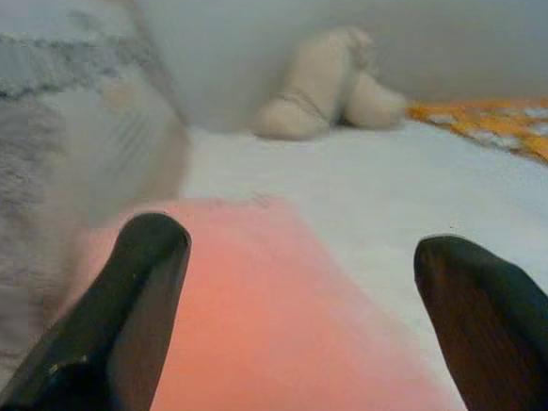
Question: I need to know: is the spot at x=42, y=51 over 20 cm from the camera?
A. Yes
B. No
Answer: A

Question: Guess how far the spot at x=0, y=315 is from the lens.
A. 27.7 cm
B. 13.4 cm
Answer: A

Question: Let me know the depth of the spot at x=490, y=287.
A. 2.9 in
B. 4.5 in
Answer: A

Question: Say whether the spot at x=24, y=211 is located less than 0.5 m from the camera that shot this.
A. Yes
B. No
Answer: A

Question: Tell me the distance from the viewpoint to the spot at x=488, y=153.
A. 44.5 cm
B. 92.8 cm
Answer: B

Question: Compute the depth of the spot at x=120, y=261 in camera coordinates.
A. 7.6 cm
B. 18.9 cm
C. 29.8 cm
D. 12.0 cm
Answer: A

